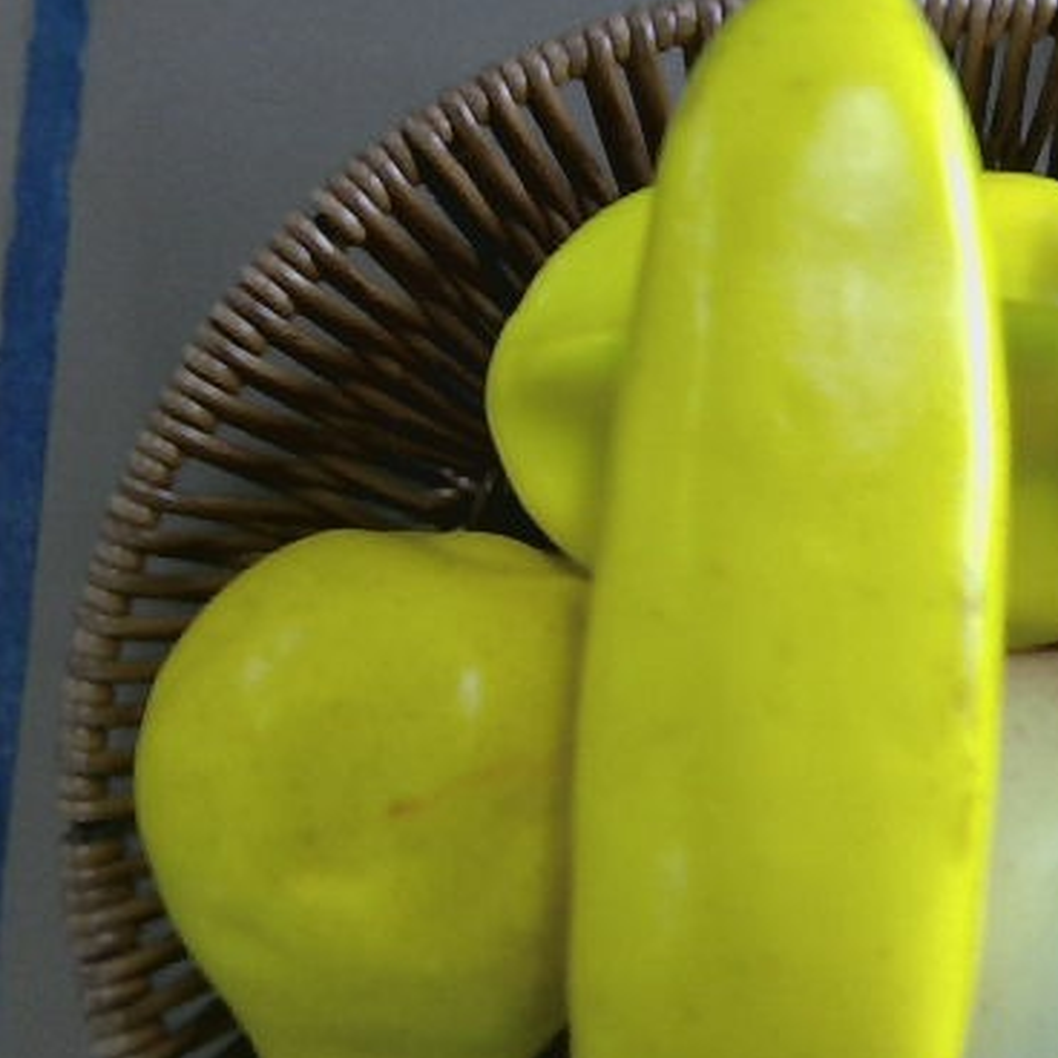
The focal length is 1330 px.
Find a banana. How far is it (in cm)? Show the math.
Location: (797, 590)
Edge pixels: (601, 540), (1003, 559)
Apparent size = √((1003 − 601)² + (559 − 540)²) = 402 px
True size ≈ 3.8 cm
Depth = focal length × true size / apparent size = 1330 × 3.8 / 402 = 12.6 cm
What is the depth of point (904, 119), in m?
0.125
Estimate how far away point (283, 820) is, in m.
0.146
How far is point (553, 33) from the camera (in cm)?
23.2
